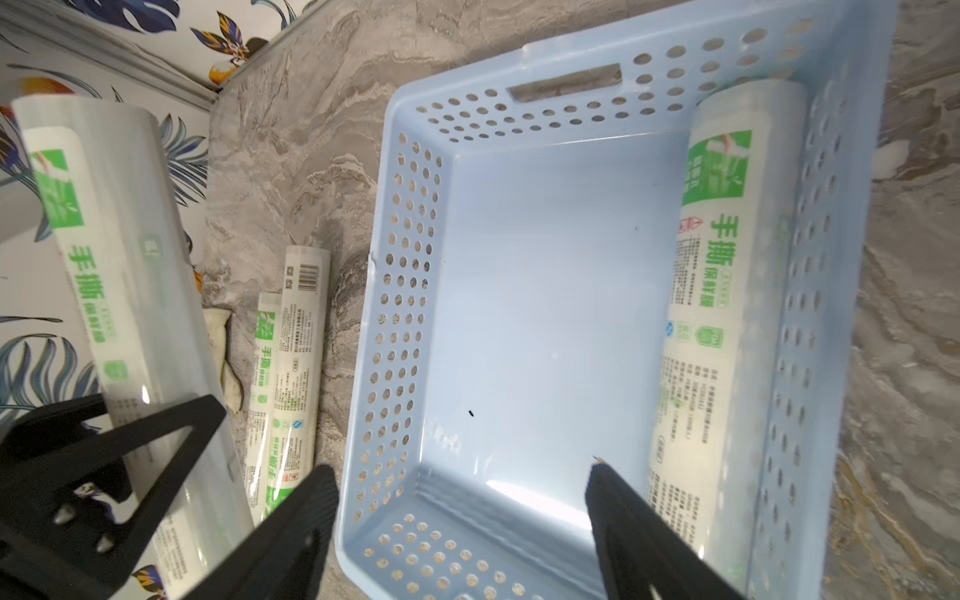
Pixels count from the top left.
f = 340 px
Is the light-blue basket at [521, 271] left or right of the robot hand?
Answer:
Right
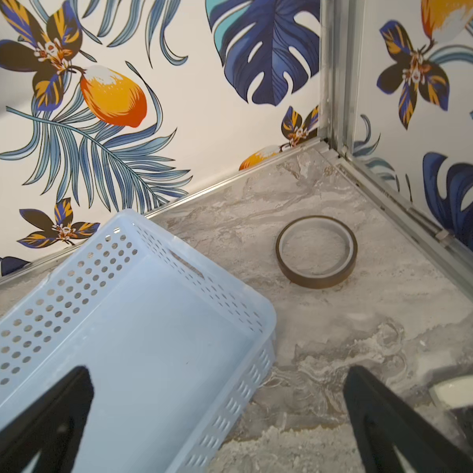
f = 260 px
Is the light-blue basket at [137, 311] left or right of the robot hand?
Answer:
Left
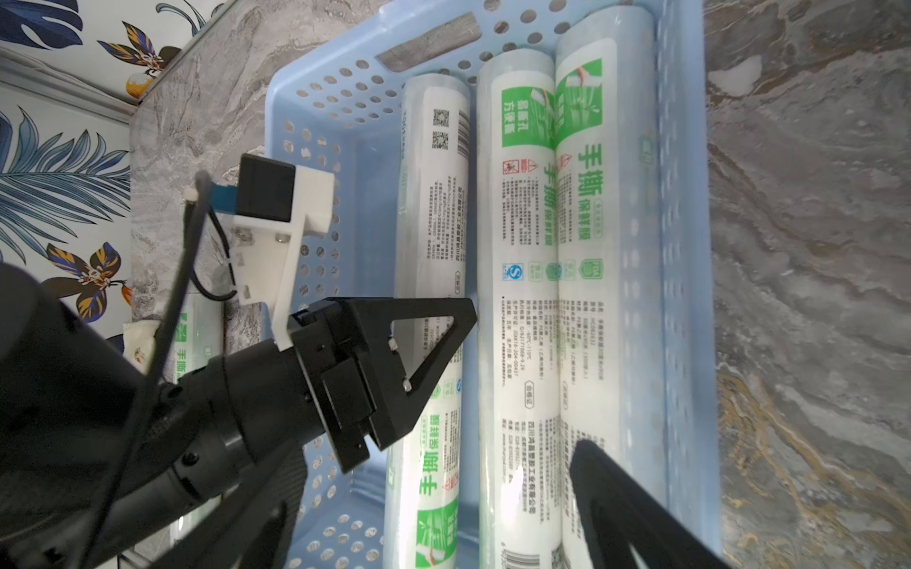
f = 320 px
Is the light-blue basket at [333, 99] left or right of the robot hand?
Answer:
Left
